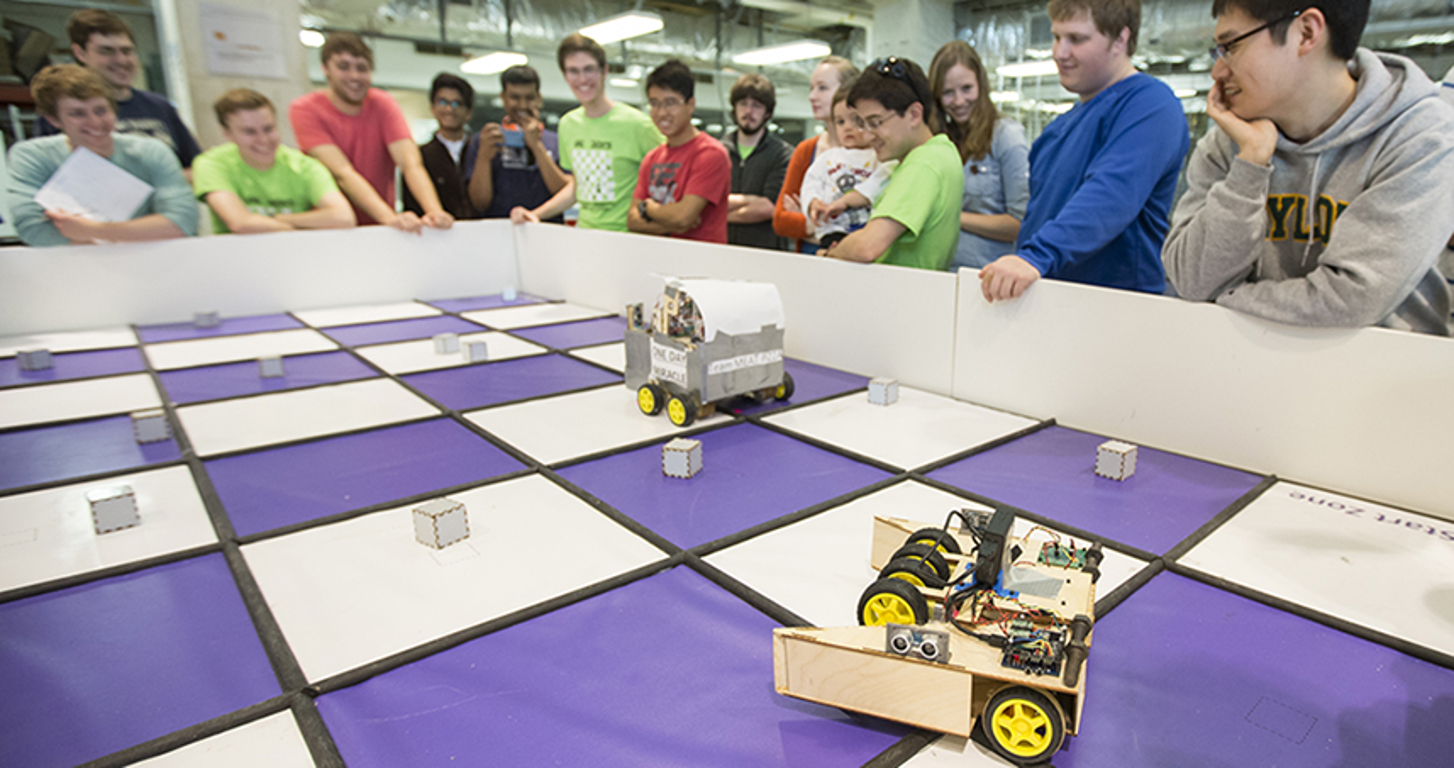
### Give the depth of the paper held in hand relative to the camera. Measure in centimeters. No need to be exact.
232

